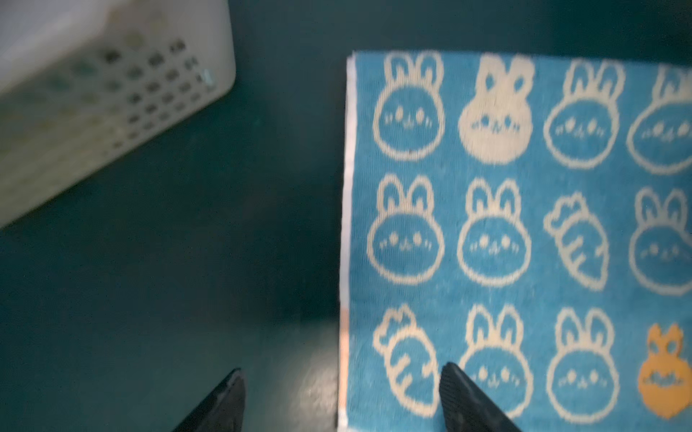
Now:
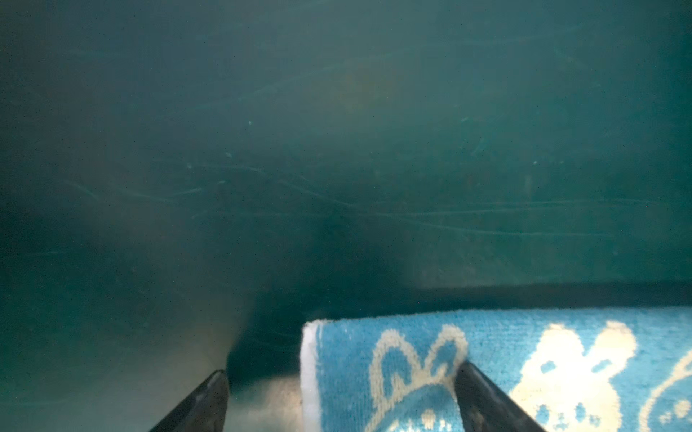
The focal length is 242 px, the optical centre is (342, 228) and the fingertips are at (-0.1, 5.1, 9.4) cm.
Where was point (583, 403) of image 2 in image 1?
[510, 115]
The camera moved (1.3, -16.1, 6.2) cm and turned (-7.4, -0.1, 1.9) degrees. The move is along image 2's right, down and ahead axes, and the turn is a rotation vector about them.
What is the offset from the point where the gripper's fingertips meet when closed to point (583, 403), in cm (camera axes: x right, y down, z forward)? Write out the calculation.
In image 1: (510, 115)
Lens distortion: small
Corrected for the turn = (510, 115) rotated by (7.4, 0.1, -1.9) degrees = (519, 68)
Shift in y = 68 − 403 = -335 px
Pixels from centre = 68 − 228 = -160 px
Depth = (focal length × move down − pixels from centre × move ahead) / shift = (242 × (-16.1) − (-160) × 6.2) / (-335) = (-3896.2 − (-992)) / (-335) = -2904.2 / (-335) = 8.7 cm
Right of the camera ≈ 8.7 cm
Down from the camera ≈ 5.9 cm
From the fingertips = (right, down, depth) − fingertips = (8.7, 5.9, 8.7) − (-0.1, 5.1, 9.4) = (8.8, 0.8, -0.7) cm
Would the fingertips close on that exact spot? no
